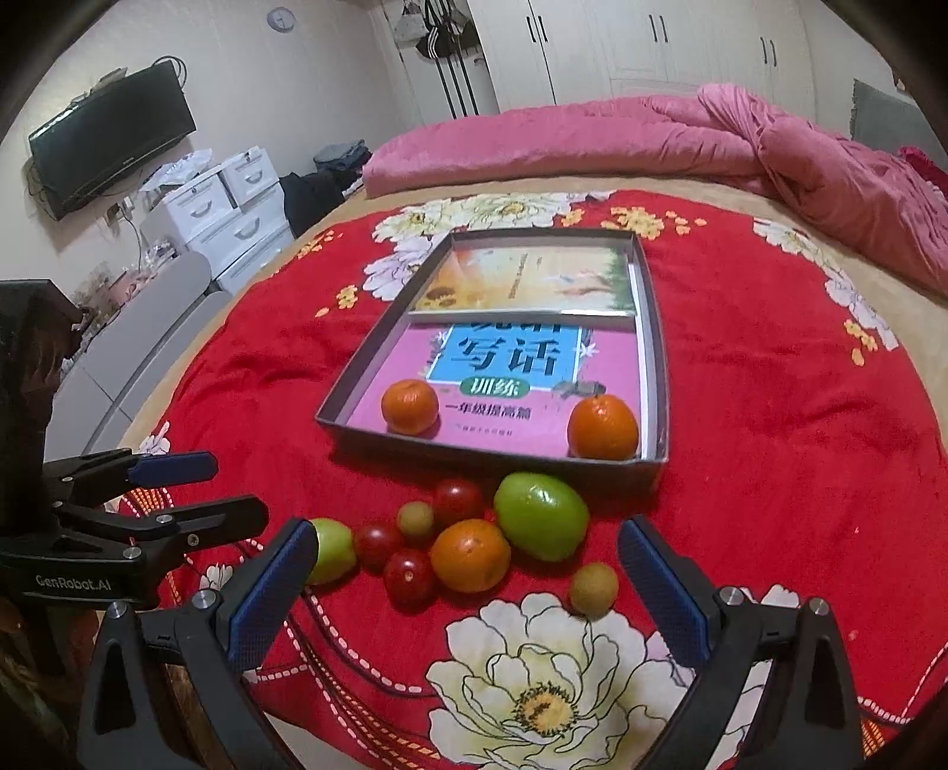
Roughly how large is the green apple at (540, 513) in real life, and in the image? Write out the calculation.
True span ≈ 4.0 cm
Opposite edges: (520, 549), (560, 480)
Span in the image = √((560 - 520)² + (549 - 480)²) = 80 px
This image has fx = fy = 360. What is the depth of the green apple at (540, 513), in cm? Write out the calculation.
Depth = focal length · true span / span in the image = 360 · 4.0 / 80 = 18.0 cm
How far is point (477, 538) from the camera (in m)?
0.174
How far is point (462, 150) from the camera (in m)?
0.653
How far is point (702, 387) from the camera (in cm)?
21.9
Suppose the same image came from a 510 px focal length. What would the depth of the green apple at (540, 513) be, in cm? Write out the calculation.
Depth = focal length · true span / span in the image = 510 · 4.0 / 80 = 25.5 cm
